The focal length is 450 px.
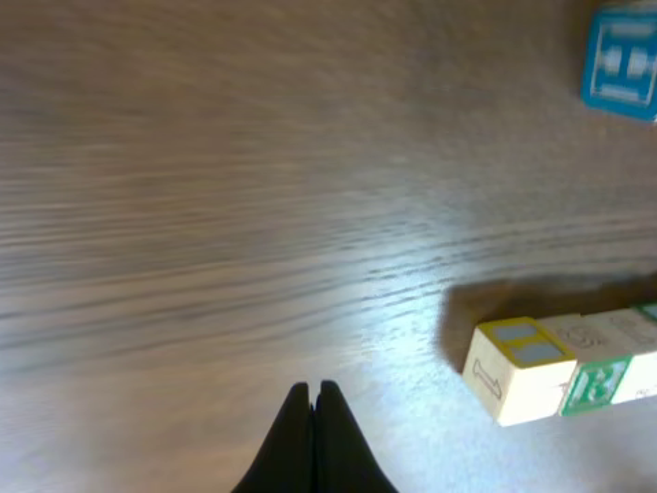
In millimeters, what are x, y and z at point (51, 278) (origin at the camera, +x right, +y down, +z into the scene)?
(-83, 10, 130)

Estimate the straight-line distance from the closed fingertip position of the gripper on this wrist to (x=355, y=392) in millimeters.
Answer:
102

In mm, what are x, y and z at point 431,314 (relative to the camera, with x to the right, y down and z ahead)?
(42, 28, 184)

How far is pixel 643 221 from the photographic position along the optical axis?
0.650 feet

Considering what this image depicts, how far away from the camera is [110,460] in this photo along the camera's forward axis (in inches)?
6.60

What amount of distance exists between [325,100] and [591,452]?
285mm

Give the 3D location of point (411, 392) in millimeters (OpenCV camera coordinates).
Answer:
(38, 66, 203)

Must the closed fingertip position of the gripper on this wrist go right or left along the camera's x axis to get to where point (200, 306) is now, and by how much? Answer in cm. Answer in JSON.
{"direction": "left", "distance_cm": 4.0}

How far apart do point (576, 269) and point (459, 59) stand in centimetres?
11.5

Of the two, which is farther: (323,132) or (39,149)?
(323,132)

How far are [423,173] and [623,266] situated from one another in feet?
0.40

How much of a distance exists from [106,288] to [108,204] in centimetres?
2.8

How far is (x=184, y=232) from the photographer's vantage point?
0.14 metres

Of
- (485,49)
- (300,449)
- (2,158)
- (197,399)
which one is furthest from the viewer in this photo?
(197,399)

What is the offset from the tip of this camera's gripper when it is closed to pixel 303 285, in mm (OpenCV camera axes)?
(-6, -20, 63)

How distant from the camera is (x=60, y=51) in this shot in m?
0.11

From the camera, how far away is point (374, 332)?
0.18m

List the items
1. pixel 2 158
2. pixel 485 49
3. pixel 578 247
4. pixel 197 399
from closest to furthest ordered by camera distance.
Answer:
pixel 2 158, pixel 485 49, pixel 197 399, pixel 578 247

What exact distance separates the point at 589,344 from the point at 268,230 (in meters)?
0.15

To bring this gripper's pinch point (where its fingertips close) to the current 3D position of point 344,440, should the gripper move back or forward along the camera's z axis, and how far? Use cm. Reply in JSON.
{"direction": "back", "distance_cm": 2.6}

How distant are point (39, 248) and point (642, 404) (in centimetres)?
32.9

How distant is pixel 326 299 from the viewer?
0.17 metres

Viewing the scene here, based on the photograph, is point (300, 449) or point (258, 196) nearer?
point (300, 449)

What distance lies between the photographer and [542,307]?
204 millimetres

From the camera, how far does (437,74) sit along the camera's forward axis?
5.46 inches

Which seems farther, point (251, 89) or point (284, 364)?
point (284, 364)

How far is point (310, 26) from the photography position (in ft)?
0.40
